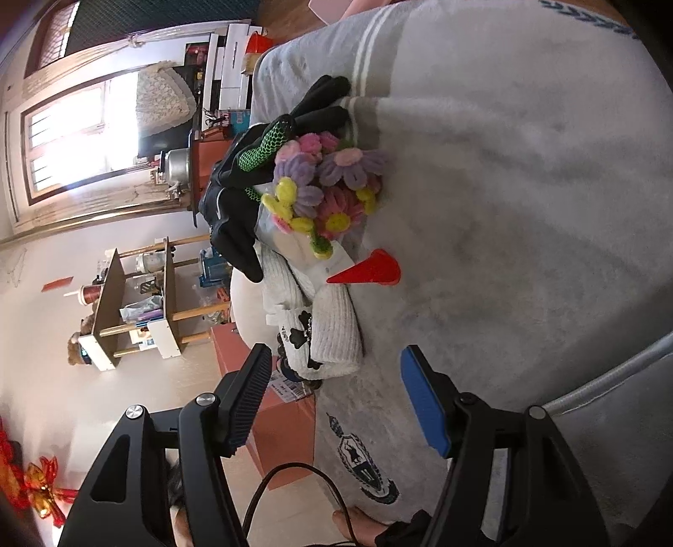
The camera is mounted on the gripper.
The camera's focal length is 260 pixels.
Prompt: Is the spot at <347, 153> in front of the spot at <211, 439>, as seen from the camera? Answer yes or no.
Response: No.

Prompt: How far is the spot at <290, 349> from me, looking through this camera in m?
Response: 0.277 metres.

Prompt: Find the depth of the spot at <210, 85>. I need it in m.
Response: 1.451 metres.

